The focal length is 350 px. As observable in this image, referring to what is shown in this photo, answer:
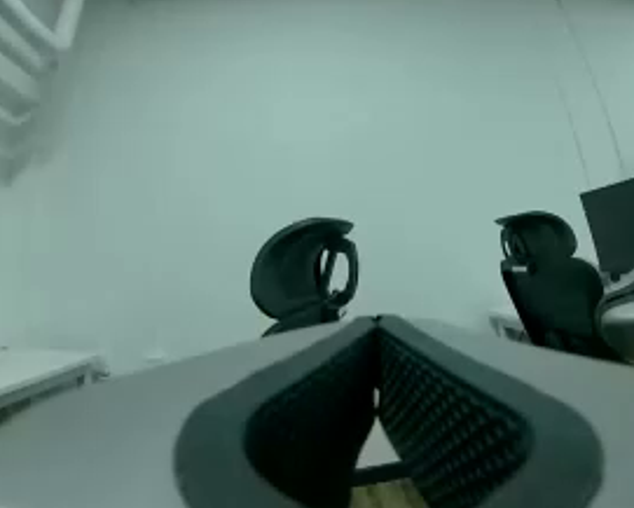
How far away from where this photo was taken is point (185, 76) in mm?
1602

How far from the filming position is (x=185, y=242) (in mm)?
1590

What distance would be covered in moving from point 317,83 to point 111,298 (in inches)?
55.29

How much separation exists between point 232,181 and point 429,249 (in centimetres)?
92.4

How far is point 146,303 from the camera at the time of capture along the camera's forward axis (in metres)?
1.60

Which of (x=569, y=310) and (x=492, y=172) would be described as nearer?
(x=569, y=310)

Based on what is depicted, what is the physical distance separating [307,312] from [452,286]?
1109 millimetres

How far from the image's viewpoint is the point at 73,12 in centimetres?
116.6

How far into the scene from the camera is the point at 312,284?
0.65 m

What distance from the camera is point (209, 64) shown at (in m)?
1.59

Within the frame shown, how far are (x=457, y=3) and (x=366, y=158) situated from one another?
106.3 centimetres

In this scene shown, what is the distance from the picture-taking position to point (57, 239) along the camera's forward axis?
1638 millimetres

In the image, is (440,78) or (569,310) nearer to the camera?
(569,310)

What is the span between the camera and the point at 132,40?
162.9 cm

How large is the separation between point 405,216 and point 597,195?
800mm

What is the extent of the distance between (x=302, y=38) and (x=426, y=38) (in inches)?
25.73

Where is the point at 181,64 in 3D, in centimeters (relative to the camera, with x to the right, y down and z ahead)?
(-73.4, -92.8, 160.3)

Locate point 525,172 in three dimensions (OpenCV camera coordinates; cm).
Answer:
(98.2, -34.5, 146.2)

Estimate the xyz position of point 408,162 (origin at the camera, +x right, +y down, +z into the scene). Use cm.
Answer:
(40.9, -40.0, 151.2)

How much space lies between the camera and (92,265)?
1621mm
